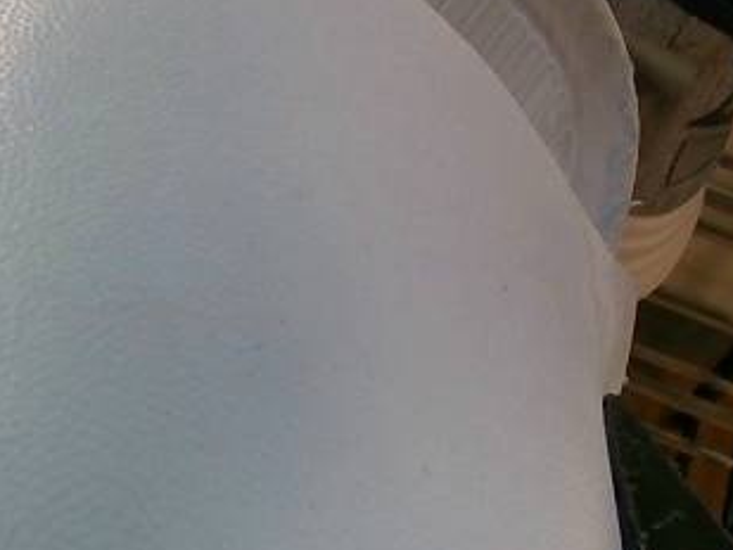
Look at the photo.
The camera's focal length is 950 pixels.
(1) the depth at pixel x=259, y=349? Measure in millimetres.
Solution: 66 millimetres
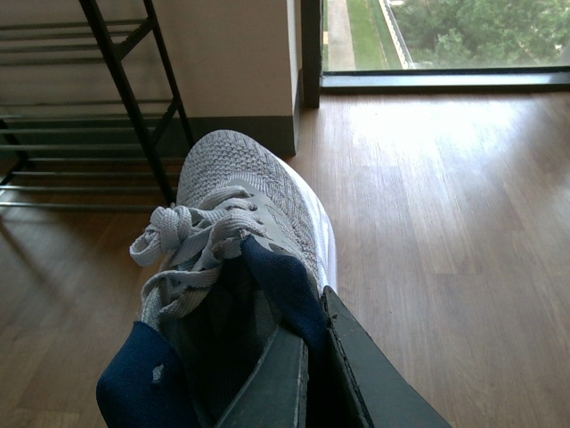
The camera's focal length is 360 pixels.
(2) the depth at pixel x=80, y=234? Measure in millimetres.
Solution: 827 millimetres
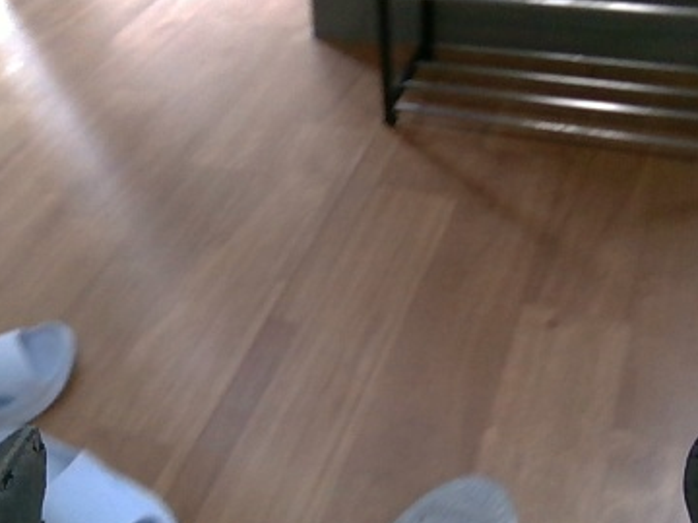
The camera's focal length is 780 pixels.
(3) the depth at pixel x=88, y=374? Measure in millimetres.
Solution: 768 millimetres
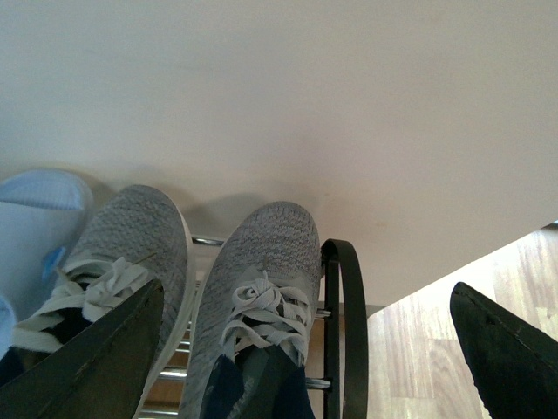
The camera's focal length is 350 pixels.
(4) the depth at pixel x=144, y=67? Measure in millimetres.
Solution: 211 millimetres
